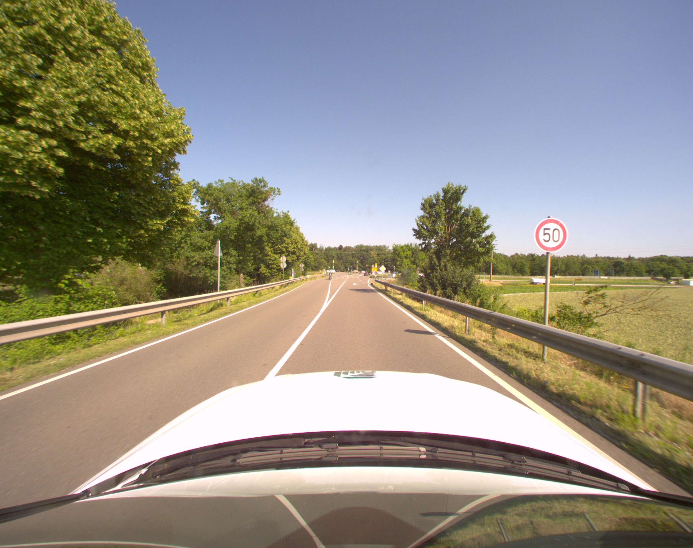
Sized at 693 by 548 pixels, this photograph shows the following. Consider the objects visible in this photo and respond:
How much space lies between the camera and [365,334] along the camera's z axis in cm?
657

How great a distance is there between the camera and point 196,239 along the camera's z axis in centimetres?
1790

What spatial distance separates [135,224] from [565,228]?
38.0ft

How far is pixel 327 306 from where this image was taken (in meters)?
12.0

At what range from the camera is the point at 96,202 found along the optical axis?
723cm

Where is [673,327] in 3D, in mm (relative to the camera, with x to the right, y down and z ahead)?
(24633, 4147, 19836)

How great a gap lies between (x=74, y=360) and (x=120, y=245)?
5043 mm

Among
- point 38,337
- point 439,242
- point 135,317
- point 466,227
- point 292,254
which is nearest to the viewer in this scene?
point 38,337

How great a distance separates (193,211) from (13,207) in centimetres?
543

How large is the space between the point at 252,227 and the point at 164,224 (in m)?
12.3

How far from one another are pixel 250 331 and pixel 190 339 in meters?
1.37

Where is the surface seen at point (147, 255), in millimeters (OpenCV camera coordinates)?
(-8291, -671, 10554)

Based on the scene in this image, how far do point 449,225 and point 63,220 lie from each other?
1736cm

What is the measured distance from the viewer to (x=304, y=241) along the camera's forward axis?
4216 centimetres

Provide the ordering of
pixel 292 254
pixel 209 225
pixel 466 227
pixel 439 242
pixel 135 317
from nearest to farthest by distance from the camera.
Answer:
pixel 135 317
pixel 466 227
pixel 439 242
pixel 209 225
pixel 292 254

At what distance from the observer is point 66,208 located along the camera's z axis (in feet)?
22.1

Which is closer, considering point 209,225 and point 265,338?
point 265,338

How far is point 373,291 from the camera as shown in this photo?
20.7 meters

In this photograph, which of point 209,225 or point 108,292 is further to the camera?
point 209,225

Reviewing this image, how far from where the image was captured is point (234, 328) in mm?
7325

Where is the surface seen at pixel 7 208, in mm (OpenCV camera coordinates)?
(-7858, -1438, 5916)

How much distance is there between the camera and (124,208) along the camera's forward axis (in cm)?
804
